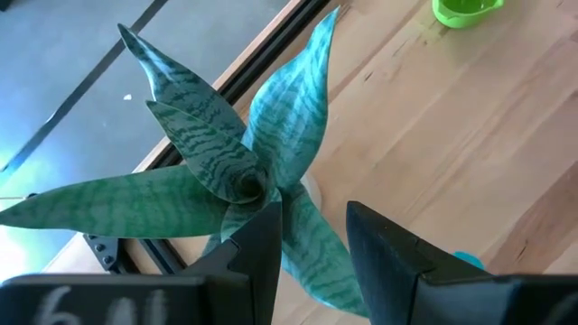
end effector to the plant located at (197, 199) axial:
9.3 cm
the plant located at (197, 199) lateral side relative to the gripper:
left
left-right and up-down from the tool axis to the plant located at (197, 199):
7.8 cm left and 4.0 cm down
